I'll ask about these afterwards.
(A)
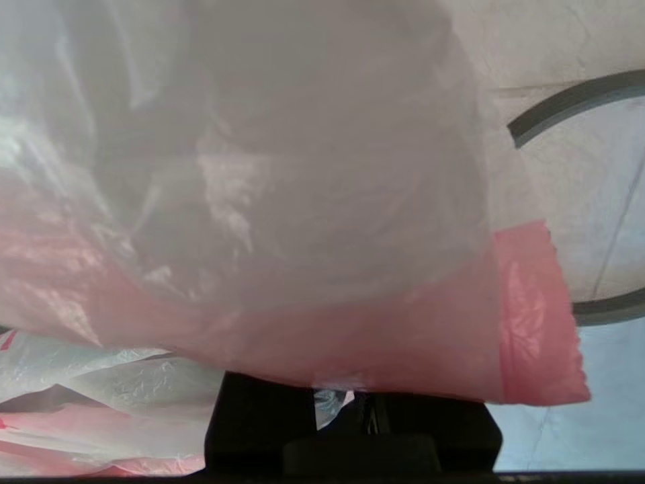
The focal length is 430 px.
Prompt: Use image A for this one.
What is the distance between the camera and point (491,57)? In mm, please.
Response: The camera is 325 mm from point (491,57).

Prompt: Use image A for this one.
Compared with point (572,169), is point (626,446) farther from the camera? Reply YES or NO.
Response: YES

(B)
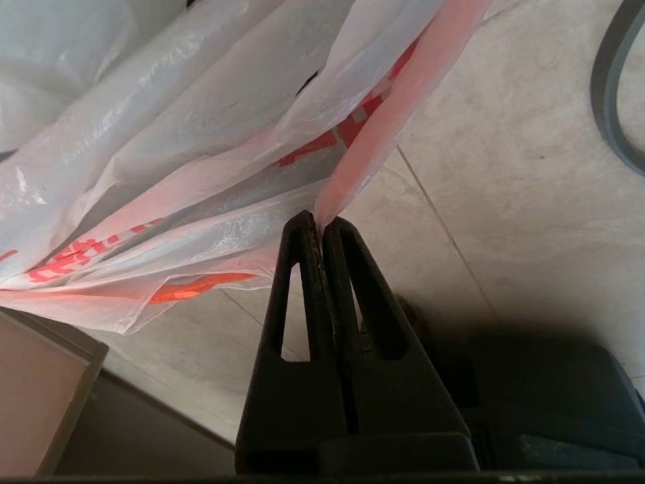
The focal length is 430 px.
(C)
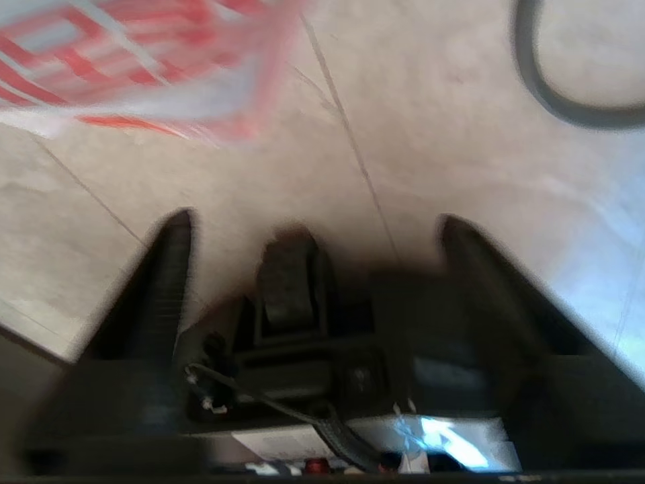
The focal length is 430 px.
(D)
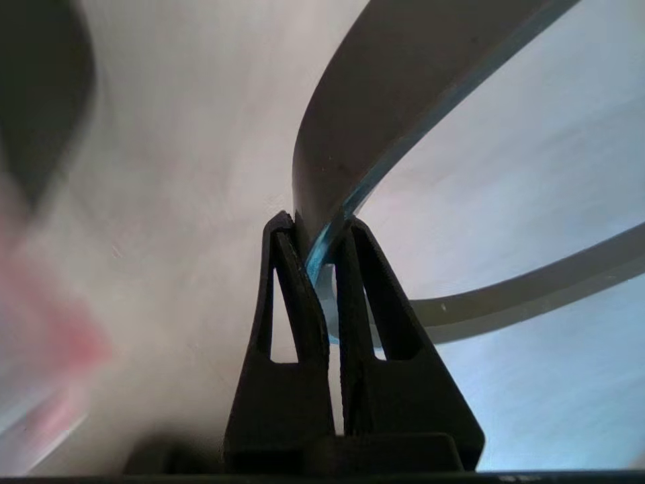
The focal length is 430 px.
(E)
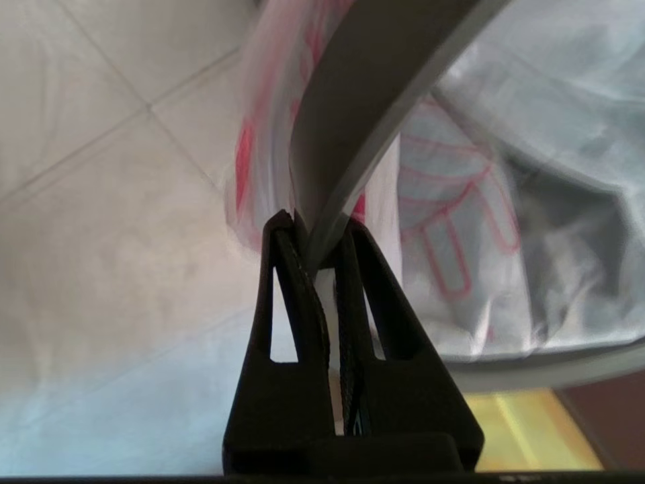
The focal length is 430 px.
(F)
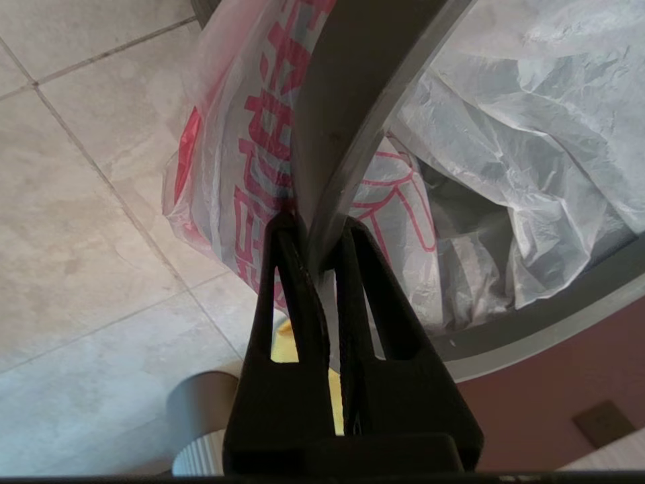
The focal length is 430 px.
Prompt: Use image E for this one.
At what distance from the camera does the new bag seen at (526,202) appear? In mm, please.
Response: Roughly 206 mm from the viewpoint.

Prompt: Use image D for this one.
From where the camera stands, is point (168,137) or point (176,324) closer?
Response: The closer one is point (168,137).

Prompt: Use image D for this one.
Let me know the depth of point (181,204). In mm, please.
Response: Roughly 363 mm.

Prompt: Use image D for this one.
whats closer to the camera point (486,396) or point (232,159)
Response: Should be point (232,159).

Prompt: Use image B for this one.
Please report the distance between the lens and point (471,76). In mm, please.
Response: Looks like 375 mm.

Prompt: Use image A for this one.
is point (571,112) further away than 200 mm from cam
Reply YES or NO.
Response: YES

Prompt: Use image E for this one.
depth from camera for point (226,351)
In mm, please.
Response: The depth is 625 mm.

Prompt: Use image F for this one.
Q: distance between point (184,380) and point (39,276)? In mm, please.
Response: I get 327 mm.

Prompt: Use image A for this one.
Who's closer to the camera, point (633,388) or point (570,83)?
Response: That would be point (570,83).

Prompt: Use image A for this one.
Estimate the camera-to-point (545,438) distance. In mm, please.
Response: The camera is 649 mm from point (545,438).

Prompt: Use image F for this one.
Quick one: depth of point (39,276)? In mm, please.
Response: Close to 437 mm.

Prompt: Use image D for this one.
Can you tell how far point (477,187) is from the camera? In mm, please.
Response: Maybe 393 mm.

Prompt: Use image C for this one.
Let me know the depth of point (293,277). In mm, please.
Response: It's about 480 mm away.

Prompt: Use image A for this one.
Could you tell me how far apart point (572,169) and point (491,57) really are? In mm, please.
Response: Somewhere around 121 mm.

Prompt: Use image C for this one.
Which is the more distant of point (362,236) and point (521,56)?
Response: That would be point (362,236).

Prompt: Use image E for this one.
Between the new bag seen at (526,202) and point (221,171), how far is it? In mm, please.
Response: Around 298 mm.

